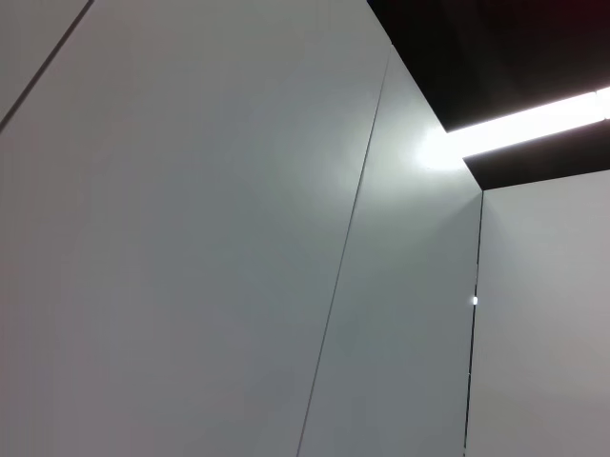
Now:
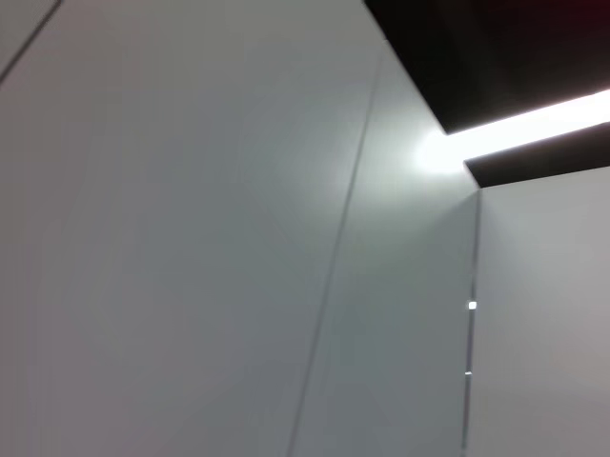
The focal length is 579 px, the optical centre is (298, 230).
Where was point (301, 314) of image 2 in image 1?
[307, 318]
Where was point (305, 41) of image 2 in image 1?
[313, 43]
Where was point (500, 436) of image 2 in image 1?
[501, 437]
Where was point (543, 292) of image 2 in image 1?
[545, 295]
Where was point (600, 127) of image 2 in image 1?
[600, 124]
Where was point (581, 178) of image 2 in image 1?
[585, 181]
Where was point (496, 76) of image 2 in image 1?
[497, 73]
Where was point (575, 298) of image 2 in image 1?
[577, 301]
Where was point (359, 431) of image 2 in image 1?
[363, 434]
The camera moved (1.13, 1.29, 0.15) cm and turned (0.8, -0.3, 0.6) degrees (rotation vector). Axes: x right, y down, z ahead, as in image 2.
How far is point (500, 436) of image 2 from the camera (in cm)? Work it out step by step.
In image 1: (501, 437)
Lens distortion: small
Without the rotation = (501, 437) rotated by (-0.8, 0.3, -0.6) degrees = (508, 444)
Disparity in x = 508 - 500 = 8 px, too small to triangulate
Depth by eye ≈ 87.4 cm
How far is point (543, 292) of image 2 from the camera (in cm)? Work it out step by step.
In image 1: (545, 295)
Lens distortion: small
Without the rotation = (545, 295) rotated by (-0.8, 0.3, -0.6) degrees = (550, 301)
Disparity in y = 301 - 292 = 9 px, too small to triangulate
Depth by eye ≈ 97.2 cm
